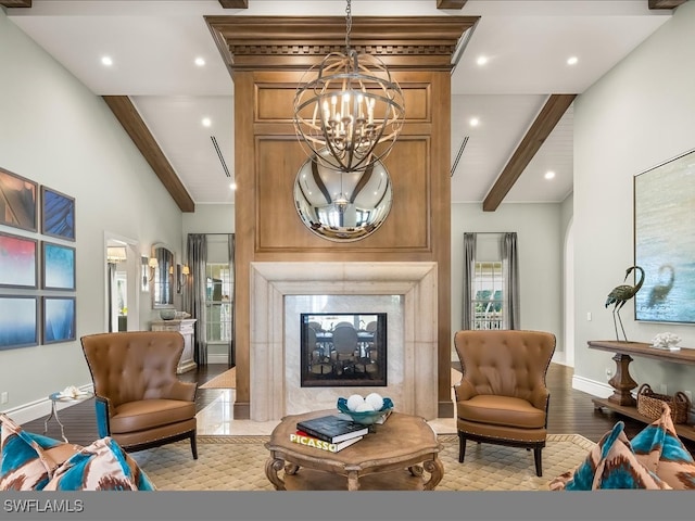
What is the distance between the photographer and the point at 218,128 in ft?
23.1

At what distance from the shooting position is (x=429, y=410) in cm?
450

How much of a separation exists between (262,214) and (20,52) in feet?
9.58

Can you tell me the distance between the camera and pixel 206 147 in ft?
24.6

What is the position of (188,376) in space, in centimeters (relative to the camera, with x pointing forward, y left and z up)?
(740, 255, -185)

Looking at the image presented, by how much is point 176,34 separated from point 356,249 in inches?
113

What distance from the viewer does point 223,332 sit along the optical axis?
9195mm

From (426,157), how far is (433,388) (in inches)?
90.7

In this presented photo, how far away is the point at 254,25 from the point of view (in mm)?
4414

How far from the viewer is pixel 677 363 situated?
12.9 feet

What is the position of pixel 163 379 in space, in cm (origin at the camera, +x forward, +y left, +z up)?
(377, 150, -97)

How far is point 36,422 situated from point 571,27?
21.5 feet

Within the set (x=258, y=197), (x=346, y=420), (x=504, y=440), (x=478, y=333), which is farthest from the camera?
(x=258, y=197)

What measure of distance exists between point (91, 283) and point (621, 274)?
6.39 meters

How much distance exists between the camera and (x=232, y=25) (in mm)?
4398

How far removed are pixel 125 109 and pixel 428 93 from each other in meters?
4.35

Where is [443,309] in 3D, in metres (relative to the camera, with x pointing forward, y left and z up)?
(4.64, -0.97, -0.50)

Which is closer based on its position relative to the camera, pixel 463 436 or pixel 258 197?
pixel 463 436

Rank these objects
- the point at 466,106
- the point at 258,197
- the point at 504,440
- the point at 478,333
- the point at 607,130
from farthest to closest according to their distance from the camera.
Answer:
the point at 466,106 → the point at 607,130 → the point at 258,197 → the point at 478,333 → the point at 504,440

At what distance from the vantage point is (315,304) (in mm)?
4598

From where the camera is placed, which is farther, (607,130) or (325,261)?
(607,130)

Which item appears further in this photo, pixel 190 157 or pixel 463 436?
pixel 190 157

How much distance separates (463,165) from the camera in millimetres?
8258
